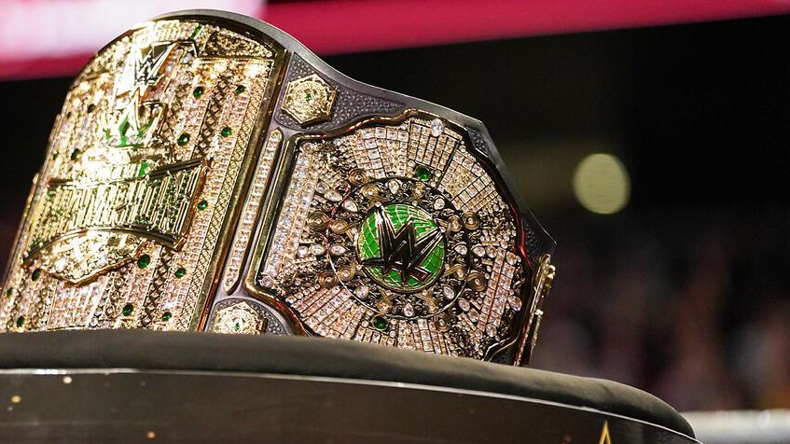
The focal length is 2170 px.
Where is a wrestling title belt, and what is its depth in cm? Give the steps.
Position in the image: (269, 204)
Opposite edges: (45, 168), (550, 249)
Size in pixels = √((550 − 45)² + (249 − 168)²) = 511 px
Real size ≈ 44.0 cm
Distance = focal length × real size / size in pixels = 2170 × 44.0 / 511 = 186.8 cm
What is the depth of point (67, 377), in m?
1.559
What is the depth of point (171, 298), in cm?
180.8
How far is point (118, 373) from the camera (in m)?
1.553
